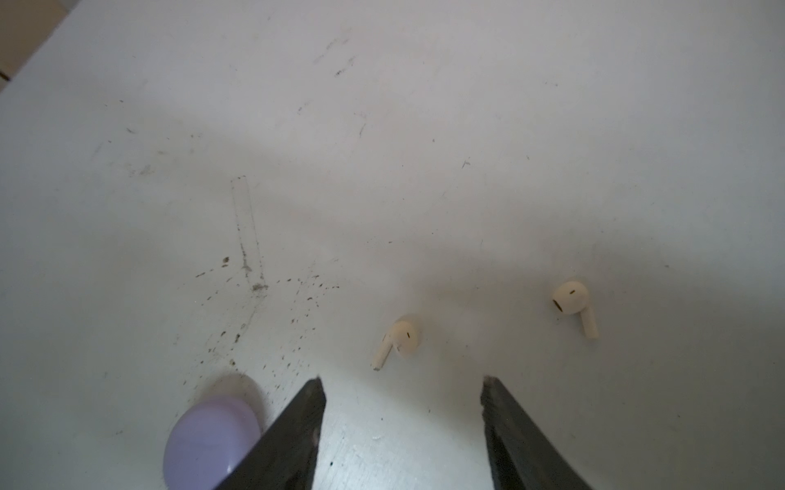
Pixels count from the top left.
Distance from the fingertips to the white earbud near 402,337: 7.1 centimetres.
